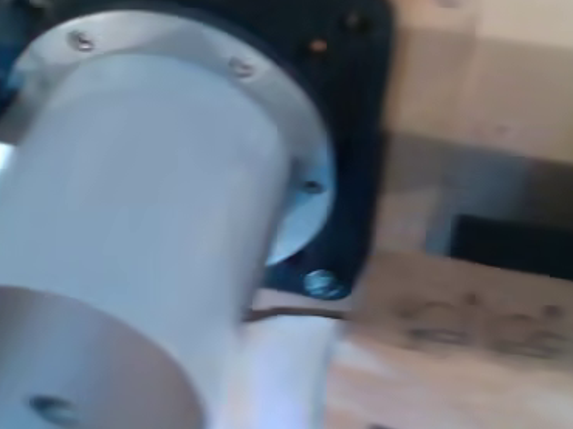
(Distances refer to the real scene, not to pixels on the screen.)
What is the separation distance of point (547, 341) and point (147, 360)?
0.108 meters

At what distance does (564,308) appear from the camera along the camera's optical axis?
264 mm

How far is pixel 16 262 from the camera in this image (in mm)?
240

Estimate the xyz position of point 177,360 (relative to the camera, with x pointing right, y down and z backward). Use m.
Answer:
(-0.028, 0.037, -0.241)

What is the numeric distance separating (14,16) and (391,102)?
132 millimetres

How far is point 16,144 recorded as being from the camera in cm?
29.5

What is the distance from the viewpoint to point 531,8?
0.284 meters

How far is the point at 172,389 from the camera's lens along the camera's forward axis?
236mm

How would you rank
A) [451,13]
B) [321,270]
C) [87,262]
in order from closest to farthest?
[87,262] < [451,13] < [321,270]

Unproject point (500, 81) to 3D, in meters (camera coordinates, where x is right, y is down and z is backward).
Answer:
(0.069, -0.043, -0.305)

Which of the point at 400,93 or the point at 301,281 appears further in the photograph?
the point at 301,281

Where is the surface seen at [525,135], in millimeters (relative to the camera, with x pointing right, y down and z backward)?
(80, -27, -317)

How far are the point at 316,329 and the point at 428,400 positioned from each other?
37mm

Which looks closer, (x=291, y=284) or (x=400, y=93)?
(x=400, y=93)

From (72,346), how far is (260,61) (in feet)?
0.391

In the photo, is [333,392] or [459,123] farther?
[459,123]

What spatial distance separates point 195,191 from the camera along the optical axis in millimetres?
272

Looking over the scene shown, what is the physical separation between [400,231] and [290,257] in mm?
46

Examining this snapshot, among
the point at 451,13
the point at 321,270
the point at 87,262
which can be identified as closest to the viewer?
the point at 87,262

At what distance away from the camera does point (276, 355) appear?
0.943 feet

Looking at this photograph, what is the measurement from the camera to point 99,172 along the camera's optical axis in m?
0.263

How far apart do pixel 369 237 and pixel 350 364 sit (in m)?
0.105

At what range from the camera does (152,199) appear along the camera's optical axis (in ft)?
0.860
